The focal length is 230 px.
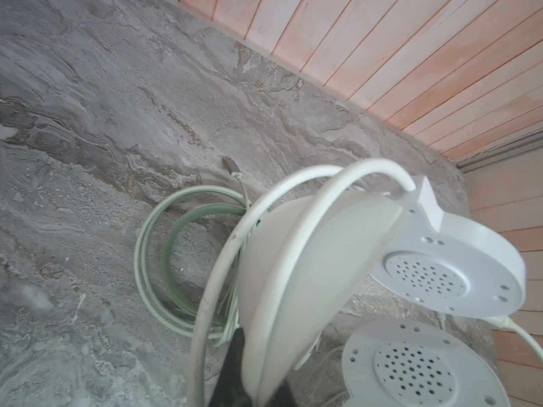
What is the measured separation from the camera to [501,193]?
71.9 centimetres

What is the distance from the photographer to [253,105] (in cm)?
42.4

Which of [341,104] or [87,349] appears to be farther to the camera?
[341,104]

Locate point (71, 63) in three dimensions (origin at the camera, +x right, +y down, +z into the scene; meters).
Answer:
(-0.271, -0.177, 0.289)

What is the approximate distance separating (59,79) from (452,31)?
65.9 cm

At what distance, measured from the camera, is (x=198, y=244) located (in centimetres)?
30.9

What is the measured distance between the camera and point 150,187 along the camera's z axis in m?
0.297

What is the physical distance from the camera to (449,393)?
223mm

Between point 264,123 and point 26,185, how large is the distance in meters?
0.344

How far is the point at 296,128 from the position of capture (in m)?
0.462

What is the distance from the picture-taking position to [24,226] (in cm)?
22.3

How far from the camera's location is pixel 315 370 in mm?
348

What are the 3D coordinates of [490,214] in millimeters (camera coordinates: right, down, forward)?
(635, 30, 728)

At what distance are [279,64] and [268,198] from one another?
0.483m

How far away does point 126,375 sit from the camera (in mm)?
234

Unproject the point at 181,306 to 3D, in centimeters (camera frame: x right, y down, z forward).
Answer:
(-10.1, 10.7, 24.3)

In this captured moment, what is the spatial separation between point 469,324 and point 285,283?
0.727 metres

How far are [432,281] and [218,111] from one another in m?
0.354

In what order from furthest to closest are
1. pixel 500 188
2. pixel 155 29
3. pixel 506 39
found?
pixel 500 188 → pixel 506 39 → pixel 155 29

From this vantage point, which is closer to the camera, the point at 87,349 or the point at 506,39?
the point at 87,349

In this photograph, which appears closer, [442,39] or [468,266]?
[468,266]

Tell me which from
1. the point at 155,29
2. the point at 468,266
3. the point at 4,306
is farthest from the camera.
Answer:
the point at 155,29

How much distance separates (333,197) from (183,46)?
42.6cm
